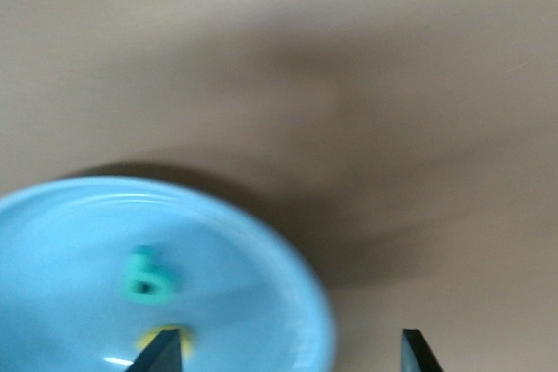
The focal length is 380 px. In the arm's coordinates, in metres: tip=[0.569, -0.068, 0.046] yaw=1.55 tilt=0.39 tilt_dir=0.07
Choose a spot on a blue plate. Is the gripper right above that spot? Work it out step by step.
Blue plate: pixel (284, 279)
Where the gripper would land: (293, 283)
Offset right in the image ≈ -0.005 m
Offset up in the image ≈ -0.001 m
Image right, in the arm's axes = (cos(yaw), sin(yaw)) = (cos(1.55), sin(1.55)) = (0.021, 1.000)
Image up, in the arm's axes = (-sin(yaw), cos(yaw)) = (-1.000, 0.021)
Move = offset right · image right + offset up · image up = -0.005 · (0.021, 1.000) + (-0.001) · (-1.000, 0.021) = (0.001, -0.005) m
Target = tip + move = (0.569, -0.068) + (0.001, -0.005) = (0.570, -0.073) m
Distance to move = √(0.001² + (-0.005)²) = 0.005 m
Lined up (within 0.02 m)? 0.005 < 0.02, so yes
